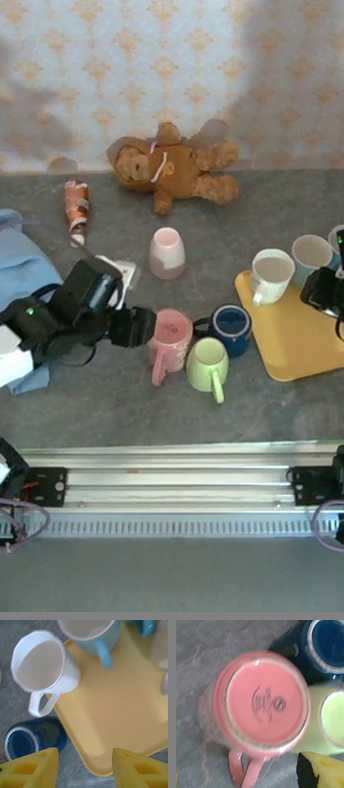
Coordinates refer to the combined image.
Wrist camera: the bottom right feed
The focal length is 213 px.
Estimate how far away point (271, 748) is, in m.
0.16
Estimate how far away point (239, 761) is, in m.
0.24
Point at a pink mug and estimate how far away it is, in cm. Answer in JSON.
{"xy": [254, 709], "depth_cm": 16.7}
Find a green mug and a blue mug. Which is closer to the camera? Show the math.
Green mug: pixel (338, 719), depth ≈ 20.0 cm
Blue mug: pixel (332, 644), depth ≈ 24.2 cm
Depths: 20.0 < 24.2
Answer: green mug
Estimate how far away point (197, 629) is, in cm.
28.5
